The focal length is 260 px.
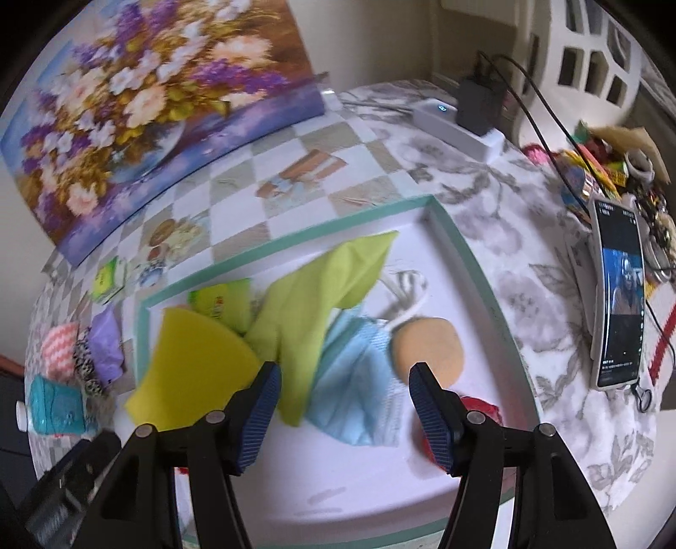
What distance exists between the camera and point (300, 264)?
0.219m

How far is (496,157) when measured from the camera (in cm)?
24.0

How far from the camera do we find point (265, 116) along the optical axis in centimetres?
29.7

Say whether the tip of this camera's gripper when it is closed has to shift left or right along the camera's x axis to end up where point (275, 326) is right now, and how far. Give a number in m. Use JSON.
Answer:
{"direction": "left", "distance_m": 0.048}

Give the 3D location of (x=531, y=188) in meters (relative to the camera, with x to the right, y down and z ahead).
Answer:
(0.213, -0.123, 0.217)

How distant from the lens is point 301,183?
0.261 metres

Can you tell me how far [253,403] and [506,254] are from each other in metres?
0.222

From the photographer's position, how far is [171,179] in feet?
1.032

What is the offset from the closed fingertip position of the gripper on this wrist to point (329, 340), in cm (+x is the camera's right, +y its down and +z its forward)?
(-1.0, -0.7, 4.6)

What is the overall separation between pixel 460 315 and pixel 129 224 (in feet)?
1.598

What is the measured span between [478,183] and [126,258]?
474mm

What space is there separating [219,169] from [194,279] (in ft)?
0.640

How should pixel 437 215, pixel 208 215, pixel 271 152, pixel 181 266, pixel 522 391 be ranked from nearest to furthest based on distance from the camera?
pixel 522 391 < pixel 437 215 < pixel 181 266 < pixel 208 215 < pixel 271 152

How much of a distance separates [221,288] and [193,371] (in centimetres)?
8.5

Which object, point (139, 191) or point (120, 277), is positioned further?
point (139, 191)

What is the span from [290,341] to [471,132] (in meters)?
0.288

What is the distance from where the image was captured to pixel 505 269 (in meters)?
0.190

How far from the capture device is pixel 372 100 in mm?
319

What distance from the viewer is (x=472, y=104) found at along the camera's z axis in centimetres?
19.1

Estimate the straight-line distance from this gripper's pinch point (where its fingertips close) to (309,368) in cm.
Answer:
3.7

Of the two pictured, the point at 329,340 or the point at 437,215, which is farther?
the point at 437,215

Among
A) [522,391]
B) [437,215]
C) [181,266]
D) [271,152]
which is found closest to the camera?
[522,391]

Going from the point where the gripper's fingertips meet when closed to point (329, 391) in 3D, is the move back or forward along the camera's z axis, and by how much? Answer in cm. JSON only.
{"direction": "forward", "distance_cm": 2.7}

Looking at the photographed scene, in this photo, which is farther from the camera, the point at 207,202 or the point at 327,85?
the point at 327,85

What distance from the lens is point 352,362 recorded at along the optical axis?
0.158 m

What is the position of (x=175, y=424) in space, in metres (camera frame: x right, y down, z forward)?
(-0.101, 0.077, 0.120)

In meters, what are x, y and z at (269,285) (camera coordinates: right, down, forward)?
(-0.063, -0.011, 0.217)
